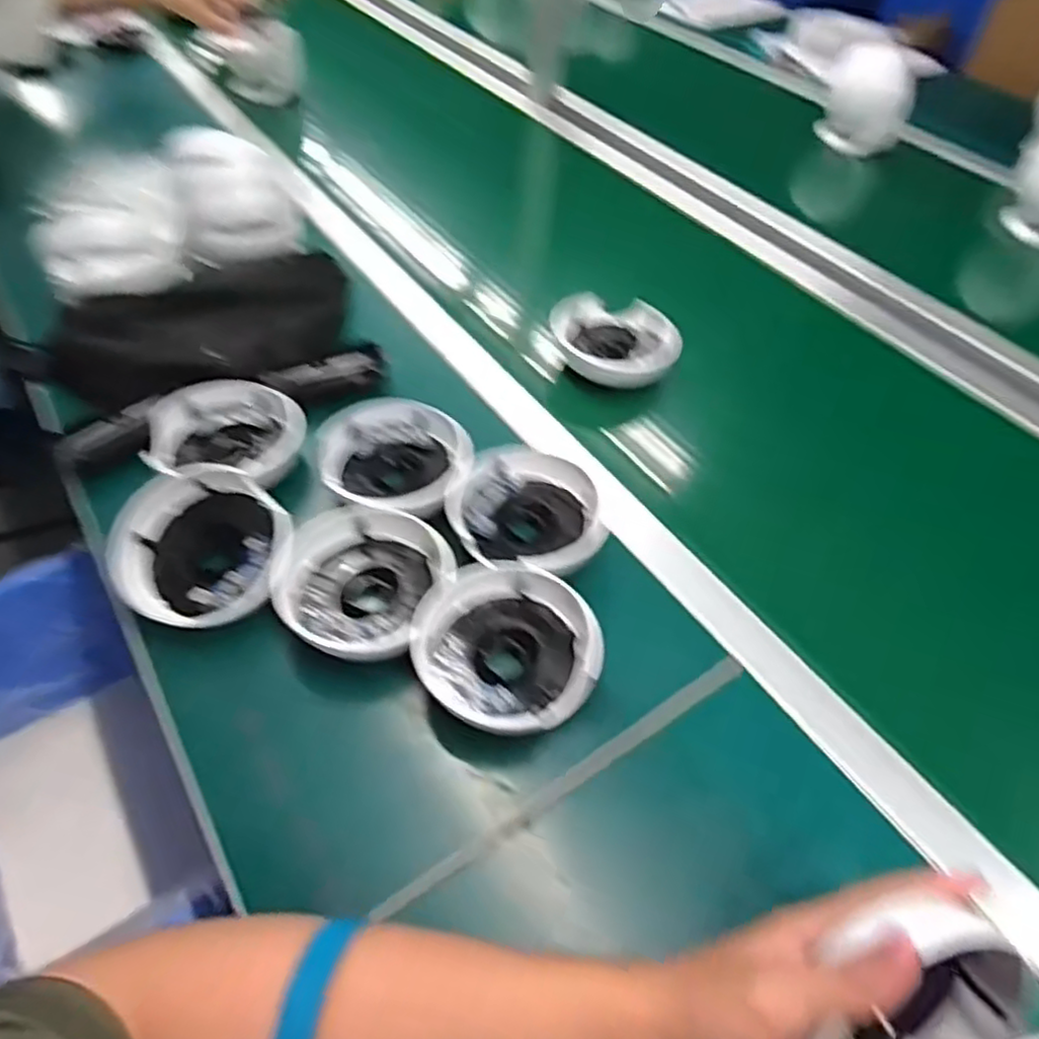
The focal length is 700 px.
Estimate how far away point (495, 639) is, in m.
0.45
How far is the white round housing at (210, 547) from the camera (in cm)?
51.6
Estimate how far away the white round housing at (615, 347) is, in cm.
72.2
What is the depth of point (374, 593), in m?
0.48
